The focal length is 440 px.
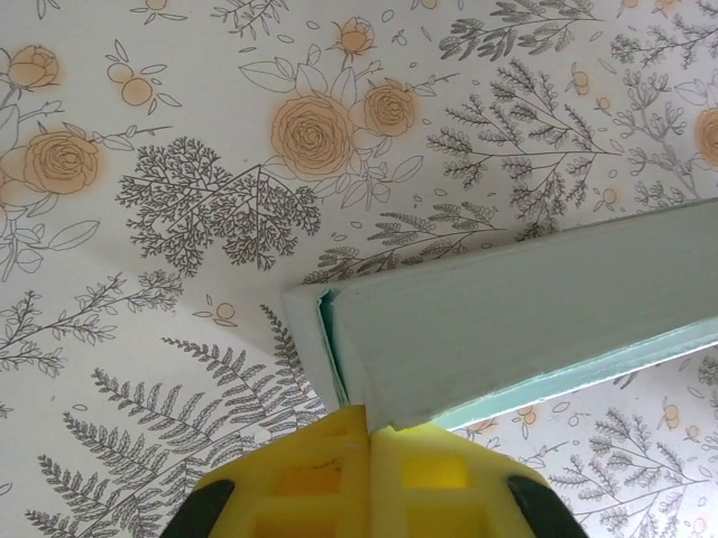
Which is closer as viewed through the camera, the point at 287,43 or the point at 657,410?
the point at 287,43

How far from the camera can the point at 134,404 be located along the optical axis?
0.595 feet

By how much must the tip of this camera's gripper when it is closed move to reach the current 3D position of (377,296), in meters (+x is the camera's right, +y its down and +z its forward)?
(0.002, -0.027, 0.030)

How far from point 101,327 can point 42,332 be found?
2.2cm

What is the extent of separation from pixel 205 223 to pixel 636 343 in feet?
0.547

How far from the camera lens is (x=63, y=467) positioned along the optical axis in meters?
0.173

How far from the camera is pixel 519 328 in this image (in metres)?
0.116

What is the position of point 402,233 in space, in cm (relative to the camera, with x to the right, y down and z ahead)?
(1.9, -1.8, 21.6)

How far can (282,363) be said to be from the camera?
19.8 centimetres

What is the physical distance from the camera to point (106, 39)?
0.607ft

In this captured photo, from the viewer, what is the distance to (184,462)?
0.185 metres

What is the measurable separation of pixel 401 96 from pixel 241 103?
3.09 inches

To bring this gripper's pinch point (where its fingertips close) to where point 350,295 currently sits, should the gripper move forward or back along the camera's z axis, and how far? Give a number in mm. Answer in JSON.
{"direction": "forward", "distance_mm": 29}

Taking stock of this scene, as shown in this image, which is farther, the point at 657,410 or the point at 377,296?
the point at 657,410

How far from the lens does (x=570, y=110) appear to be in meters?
0.247

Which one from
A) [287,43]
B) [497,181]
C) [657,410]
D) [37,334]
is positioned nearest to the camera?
[37,334]

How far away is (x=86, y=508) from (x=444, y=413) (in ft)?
0.544

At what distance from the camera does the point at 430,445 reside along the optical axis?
0.073 meters

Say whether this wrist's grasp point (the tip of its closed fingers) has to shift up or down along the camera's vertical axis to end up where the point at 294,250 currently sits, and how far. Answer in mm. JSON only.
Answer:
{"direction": "up", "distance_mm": 43}

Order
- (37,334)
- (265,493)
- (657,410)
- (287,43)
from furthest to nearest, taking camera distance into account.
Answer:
1. (657,410)
2. (287,43)
3. (37,334)
4. (265,493)

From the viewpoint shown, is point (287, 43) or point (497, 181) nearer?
point (287, 43)

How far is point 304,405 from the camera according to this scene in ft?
0.656

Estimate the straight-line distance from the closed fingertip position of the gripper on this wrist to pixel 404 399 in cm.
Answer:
1.0

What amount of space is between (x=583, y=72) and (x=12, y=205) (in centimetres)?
29.3

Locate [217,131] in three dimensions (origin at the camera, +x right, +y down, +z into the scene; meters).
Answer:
(-0.065, -0.062, 0.196)

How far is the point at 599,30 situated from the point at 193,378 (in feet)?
0.959

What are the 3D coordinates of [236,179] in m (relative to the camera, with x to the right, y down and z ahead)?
(-0.057, -0.041, 0.197)
